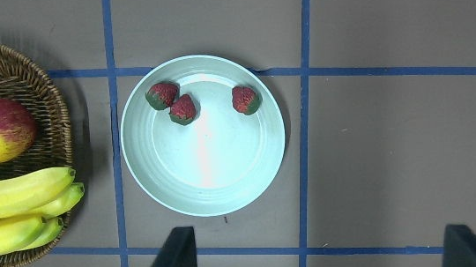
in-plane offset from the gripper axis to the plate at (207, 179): 12.4 cm left; 9.5 cm down
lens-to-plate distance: 52.8 cm
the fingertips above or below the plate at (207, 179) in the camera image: below
